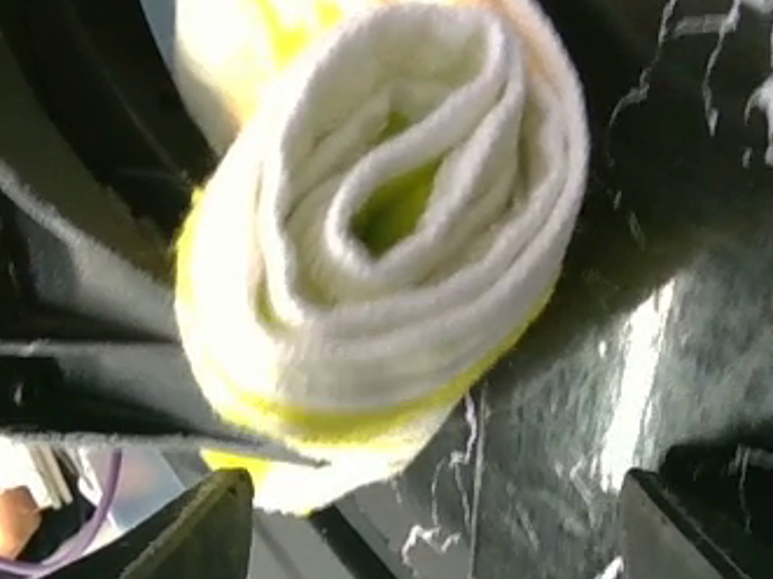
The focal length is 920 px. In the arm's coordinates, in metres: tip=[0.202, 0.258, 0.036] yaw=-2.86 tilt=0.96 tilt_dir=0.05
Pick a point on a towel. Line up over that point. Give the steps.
Towel: at (379, 78)
Where the gripper would land: (567, 417)
Error right in the picture ≈ -0.008 m
Error up in the picture ≈ 0.067 m
Picture right, in the arm's axes = (cos(yaw), sin(yaw)) = (cos(-2.86), sin(-2.86)) = (-0.961, -0.278)
Picture up, in the arm's axes = (-sin(yaw), cos(yaw)) = (0.278, -0.961)
Move = error right · picture right + error up · picture up = -0.008 · (-0.961, -0.278) + 0.067 · (0.278, -0.961) = (0.026, -0.062) m
Goal = tip + move = (0.202, 0.258) + (0.026, -0.062) = (0.228, 0.196) m
Distance to move = √(0.026² + (-0.062)²) = 0.067 m
Already lined up (within 0.02 m)? 0.067 ≥ 0.02, so no
